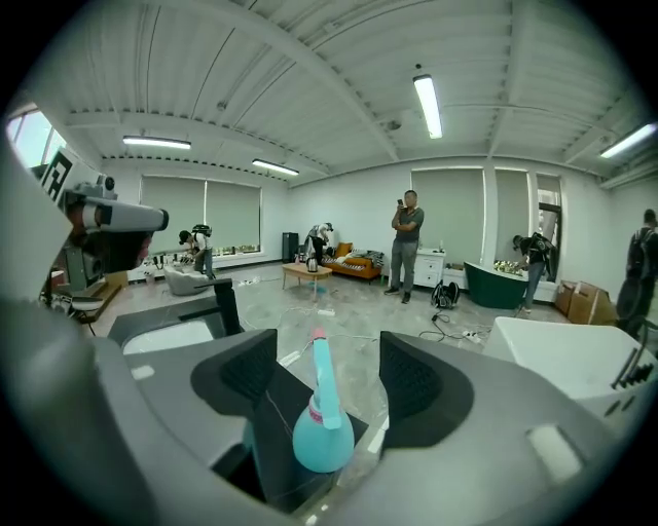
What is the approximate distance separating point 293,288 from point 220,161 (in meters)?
3.778

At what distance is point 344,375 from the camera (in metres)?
1.069

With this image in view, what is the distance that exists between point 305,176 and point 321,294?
3.957 m

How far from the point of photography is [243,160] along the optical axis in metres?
3.326

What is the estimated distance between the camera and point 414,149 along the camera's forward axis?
264.4 centimetres

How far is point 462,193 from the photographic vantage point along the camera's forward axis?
2475mm

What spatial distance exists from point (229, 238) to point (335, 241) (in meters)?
3.250

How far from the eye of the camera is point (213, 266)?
390.5cm

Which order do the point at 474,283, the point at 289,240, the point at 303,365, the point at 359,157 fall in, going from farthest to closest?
the point at 289,240
the point at 359,157
the point at 474,283
the point at 303,365

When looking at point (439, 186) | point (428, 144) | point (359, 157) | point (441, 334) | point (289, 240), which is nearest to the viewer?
point (441, 334)

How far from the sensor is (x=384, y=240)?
3.565m

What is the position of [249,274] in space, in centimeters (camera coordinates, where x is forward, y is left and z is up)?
(372.5, 205.8, -38.7)

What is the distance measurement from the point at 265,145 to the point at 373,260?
3.201 m

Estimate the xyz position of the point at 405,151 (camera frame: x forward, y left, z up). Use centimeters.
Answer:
(276.7, -163.9, 233.9)

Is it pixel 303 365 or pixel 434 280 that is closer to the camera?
pixel 303 365

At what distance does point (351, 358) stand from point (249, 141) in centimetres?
364.3

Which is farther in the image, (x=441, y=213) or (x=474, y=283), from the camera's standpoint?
(x=441, y=213)

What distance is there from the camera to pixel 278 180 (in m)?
4.977

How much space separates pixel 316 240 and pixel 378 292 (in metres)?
1.682

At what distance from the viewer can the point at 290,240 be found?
5.134m

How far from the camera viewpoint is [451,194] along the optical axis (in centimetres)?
261.3

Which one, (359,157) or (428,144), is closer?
(428,144)

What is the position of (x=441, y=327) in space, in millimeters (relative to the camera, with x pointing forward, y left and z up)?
(1579, -1370, -828)
